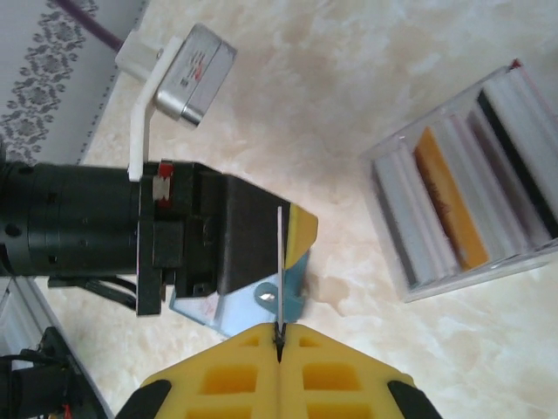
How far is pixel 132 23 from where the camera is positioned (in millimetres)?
658

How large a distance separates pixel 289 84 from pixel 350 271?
0.205m

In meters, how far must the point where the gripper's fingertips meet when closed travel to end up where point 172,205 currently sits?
0.084

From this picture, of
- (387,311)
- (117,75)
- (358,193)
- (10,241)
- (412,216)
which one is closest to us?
(10,241)

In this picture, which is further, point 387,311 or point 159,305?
point 387,311

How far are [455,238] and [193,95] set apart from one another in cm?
16.3

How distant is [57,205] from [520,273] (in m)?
0.266

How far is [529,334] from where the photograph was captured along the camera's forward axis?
0.211m

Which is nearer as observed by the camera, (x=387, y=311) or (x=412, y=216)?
(x=412, y=216)

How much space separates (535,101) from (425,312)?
15.2 cm

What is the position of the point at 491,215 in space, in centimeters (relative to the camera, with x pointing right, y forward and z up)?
(11.0, 17.7, -0.1)

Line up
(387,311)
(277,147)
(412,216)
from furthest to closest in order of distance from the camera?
1. (277,147)
2. (387,311)
3. (412,216)

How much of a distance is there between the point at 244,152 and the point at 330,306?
0.190 meters

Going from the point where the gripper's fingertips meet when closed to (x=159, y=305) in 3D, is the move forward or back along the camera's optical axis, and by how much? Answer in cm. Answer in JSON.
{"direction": "forward", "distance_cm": 5.2}

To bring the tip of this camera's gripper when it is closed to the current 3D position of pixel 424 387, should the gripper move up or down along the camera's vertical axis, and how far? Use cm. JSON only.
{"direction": "down", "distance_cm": 8.6}

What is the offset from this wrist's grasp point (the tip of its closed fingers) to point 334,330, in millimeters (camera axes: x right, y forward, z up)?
(45, 189, -61)

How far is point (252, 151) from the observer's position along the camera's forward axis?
14.68 inches

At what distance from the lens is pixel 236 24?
43.1 centimetres

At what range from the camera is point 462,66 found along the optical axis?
26.4 centimetres

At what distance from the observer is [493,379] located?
21.7 centimetres

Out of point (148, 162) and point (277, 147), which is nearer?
point (148, 162)

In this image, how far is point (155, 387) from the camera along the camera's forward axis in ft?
0.199

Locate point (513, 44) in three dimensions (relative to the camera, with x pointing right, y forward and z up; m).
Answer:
(0.171, 0.247, 0.122)

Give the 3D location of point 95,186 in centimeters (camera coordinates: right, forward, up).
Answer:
(-8.5, 15.8, 1.2)

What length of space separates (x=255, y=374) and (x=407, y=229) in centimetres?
16.5

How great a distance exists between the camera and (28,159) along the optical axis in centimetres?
61.9

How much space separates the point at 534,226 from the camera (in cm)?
16.4
